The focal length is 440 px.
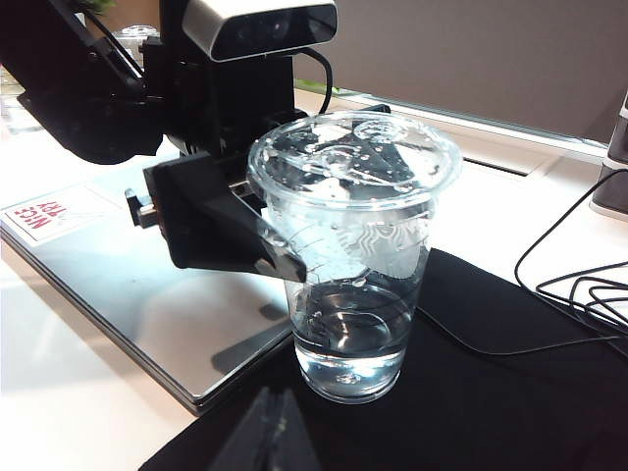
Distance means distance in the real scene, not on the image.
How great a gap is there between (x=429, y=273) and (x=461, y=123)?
43.4cm

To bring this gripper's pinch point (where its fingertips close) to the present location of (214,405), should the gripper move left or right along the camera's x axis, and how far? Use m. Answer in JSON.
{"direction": "left", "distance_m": 0.050}

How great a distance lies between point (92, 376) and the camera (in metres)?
0.28

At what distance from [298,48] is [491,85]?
508mm

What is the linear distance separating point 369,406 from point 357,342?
0.05 m

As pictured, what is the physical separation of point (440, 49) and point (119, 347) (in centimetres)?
61.3

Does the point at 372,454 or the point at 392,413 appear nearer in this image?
the point at 372,454

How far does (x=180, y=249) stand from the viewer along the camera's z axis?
23.5 cm

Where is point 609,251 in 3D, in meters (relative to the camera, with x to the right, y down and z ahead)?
(0.261, 0.016, 0.403)

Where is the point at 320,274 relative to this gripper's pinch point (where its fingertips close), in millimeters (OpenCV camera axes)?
(9, -19, 105)

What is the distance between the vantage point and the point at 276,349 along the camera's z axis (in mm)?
280

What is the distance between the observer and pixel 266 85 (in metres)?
0.26

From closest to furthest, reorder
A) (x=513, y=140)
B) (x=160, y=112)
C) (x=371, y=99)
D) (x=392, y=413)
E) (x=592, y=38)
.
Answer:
1. (x=392, y=413)
2. (x=160, y=112)
3. (x=592, y=38)
4. (x=513, y=140)
5. (x=371, y=99)

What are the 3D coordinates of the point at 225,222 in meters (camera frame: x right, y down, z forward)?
(-0.046, -0.006, 0.218)

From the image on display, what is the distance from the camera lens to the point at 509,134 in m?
0.67

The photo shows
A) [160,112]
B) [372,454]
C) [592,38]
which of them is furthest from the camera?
[592,38]

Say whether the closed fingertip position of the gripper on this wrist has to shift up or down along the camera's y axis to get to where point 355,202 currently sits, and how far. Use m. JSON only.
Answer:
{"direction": "up", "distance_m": 0.049}

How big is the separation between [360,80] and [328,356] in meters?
0.67

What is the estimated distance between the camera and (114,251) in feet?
1.20

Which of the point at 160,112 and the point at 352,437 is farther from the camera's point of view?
the point at 160,112

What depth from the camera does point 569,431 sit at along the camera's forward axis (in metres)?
0.24

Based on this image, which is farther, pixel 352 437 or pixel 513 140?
pixel 513 140

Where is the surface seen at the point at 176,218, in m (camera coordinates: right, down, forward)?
(-0.073, -0.008, 0.226)

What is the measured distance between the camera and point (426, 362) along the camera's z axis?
0.924ft

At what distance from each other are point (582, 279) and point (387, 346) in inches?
8.86

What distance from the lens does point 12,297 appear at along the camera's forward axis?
34.2 cm

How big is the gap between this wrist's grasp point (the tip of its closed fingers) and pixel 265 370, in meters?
0.18
